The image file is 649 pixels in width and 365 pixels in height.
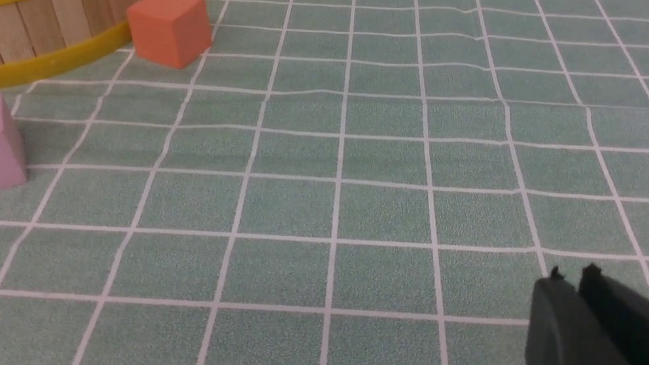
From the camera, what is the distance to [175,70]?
390mm

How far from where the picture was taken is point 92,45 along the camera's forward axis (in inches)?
15.55

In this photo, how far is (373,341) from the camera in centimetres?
24.7

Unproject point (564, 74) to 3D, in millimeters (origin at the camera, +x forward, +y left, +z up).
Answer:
(383, -156, 70)

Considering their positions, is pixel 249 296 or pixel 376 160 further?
pixel 376 160

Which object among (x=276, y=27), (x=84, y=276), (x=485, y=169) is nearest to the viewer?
(x=84, y=276)

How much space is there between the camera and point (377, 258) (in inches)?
10.91

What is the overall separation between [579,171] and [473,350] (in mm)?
128

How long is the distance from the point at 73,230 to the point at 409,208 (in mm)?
167

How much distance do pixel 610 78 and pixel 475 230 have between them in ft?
0.548

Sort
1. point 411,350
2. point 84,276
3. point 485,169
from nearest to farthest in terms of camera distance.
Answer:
point 411,350, point 84,276, point 485,169

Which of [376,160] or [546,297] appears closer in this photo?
[546,297]

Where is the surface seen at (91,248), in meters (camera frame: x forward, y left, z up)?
(0.287, 0.111, -0.032)

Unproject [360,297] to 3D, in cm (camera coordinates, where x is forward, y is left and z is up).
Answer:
(26.2, -1.6, -5.1)

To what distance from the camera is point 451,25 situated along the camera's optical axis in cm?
43.3

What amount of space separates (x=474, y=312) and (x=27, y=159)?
251 millimetres

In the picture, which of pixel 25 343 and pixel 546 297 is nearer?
pixel 546 297

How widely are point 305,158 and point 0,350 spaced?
169 millimetres

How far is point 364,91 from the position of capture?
376 millimetres

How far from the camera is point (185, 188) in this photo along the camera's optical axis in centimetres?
31.3

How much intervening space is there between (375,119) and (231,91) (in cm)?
9.3

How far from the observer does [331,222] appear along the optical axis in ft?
0.966

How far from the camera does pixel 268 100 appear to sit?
1.214ft
